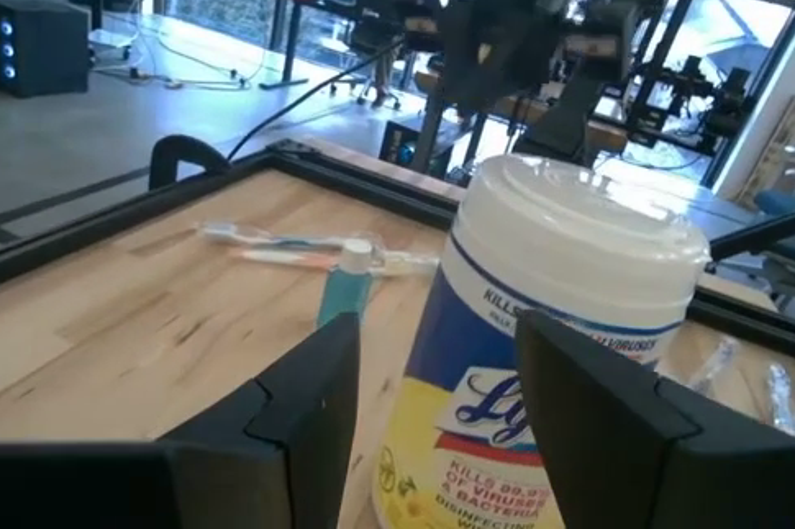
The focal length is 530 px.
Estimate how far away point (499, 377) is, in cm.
22.1
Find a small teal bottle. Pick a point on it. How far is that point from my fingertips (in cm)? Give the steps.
Where the fingertips would meet: at (444, 331), depth ≈ 11.0 cm
Small teal bottle: at (346, 293), depth ≈ 41.1 cm
Forward = object depth - fingertip depth = 41.1 - 11.0 = 30.1 cm
Right of the fingertips ≈ -4.7 cm
Down from the fingertips ≈ 2.3 cm
Distance = √(forward² + right² + down²) = √(30.1² + (-4.7)² + 2.3²) = 30.6 cm
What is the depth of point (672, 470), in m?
0.057
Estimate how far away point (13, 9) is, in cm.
288.0
